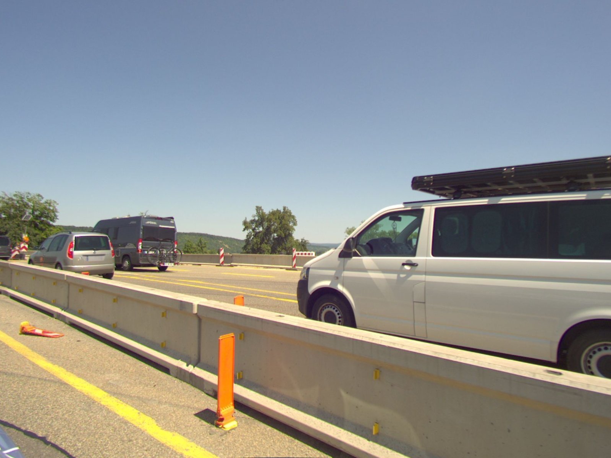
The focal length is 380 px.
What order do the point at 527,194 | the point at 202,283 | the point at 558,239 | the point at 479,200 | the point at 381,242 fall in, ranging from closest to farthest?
1. the point at 558,239
2. the point at 527,194
3. the point at 479,200
4. the point at 381,242
5. the point at 202,283

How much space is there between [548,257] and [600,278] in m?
0.42

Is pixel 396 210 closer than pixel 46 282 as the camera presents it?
Yes

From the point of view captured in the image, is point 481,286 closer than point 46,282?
Yes

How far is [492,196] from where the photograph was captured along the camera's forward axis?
428 centimetres

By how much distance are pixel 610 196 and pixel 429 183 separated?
5.54ft

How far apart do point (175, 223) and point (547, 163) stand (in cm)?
1570

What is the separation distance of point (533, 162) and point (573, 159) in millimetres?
334

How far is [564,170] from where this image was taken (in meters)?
3.93

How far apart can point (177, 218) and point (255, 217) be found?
5500cm

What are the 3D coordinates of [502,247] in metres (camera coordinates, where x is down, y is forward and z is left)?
(0.18, 4.14, -2.06)

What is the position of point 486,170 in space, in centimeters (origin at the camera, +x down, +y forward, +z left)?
(-63, 432, -197)

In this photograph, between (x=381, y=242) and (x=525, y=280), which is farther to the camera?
(x=381, y=242)

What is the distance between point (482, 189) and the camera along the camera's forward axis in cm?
481

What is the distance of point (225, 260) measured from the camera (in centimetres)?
2521

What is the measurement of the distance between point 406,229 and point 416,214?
0.91 meters

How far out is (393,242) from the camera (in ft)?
15.7

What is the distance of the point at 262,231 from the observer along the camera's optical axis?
71.0m

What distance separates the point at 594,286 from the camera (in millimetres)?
3587

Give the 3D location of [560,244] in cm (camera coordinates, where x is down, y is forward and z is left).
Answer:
(14, 377, -240)

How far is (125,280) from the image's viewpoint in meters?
12.8

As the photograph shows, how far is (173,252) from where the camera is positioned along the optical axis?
16873 mm

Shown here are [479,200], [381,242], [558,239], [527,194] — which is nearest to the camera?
[558,239]
